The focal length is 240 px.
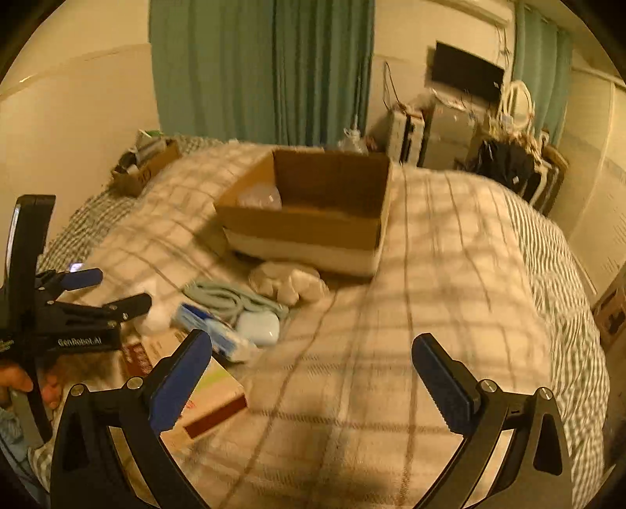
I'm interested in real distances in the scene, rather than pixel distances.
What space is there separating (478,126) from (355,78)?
125.6 centimetres

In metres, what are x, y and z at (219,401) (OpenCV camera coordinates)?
(-0.062, 0.091, 0.132)

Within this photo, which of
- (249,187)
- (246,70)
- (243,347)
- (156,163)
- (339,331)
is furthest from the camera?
(246,70)

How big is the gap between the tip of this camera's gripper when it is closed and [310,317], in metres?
0.146

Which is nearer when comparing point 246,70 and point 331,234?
point 331,234

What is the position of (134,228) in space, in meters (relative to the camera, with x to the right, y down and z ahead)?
(-0.289, -0.055, 0.310)

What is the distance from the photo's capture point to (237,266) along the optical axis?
1.158ft

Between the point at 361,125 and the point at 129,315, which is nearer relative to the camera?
the point at 129,315

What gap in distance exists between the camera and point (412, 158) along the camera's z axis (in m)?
1.765

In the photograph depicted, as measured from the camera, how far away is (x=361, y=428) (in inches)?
4.84

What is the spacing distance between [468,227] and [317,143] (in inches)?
90.66

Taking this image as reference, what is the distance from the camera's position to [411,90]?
1.663 meters

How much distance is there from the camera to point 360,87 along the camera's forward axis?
1.814 meters

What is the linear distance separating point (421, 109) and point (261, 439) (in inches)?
91.83

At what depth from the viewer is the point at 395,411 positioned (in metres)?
0.125

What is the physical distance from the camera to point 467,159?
1.645 metres

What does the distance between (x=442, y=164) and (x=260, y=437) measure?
2.202m

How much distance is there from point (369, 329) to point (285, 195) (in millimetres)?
333

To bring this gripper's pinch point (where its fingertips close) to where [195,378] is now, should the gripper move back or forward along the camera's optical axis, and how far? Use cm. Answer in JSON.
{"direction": "back", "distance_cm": 4.7}

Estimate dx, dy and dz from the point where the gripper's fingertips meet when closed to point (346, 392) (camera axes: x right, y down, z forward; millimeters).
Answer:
(22, 54, 21)

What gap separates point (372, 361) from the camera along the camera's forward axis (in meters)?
0.168

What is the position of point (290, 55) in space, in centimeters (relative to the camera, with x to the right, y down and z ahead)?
(-21.5, -198.5, 166.9)

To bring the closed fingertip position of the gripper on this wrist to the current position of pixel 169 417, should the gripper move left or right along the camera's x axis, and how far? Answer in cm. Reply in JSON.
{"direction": "left", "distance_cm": 5.0}

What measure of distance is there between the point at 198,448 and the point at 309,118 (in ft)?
8.418

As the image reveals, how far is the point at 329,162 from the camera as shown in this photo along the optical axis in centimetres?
39.1

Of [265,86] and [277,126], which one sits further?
[277,126]

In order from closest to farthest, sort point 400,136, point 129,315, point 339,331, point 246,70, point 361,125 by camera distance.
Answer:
point 129,315 < point 339,331 < point 246,70 < point 400,136 < point 361,125
